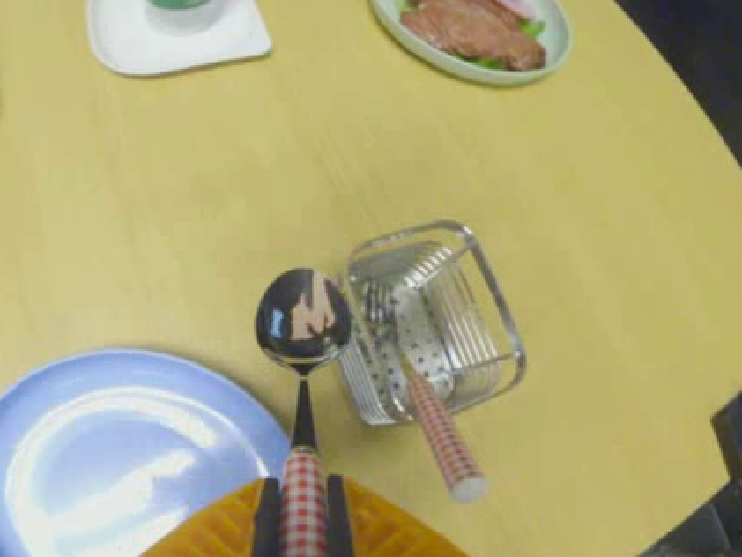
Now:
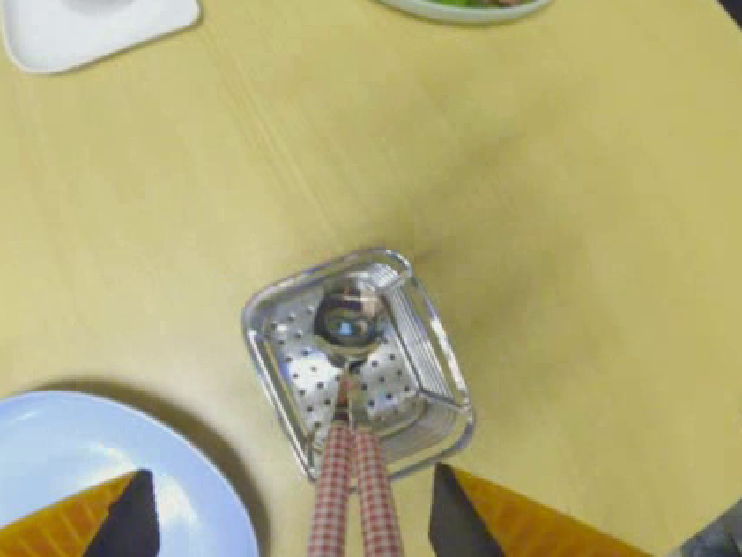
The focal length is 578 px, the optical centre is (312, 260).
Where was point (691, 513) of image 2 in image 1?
[672, 504]
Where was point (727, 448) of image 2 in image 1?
[697, 446]
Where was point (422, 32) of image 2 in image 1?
[449, 86]
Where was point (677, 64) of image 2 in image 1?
[650, 131]
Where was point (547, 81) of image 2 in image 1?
[547, 136]
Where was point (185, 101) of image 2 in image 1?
[254, 118]
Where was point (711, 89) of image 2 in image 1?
[676, 152]
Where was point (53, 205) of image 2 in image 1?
[126, 191]
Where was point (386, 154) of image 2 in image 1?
[421, 180]
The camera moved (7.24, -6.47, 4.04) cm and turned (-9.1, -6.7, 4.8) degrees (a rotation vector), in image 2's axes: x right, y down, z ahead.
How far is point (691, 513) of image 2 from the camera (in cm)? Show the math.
Match in image 1: (672, 504)
Lens distortion: too large to triangulate
Depth: about 29.9 cm
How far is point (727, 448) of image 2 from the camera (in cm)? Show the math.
Match in image 1: (697, 446)
Lens distortion: too large to triangulate
Depth: about 30.8 cm
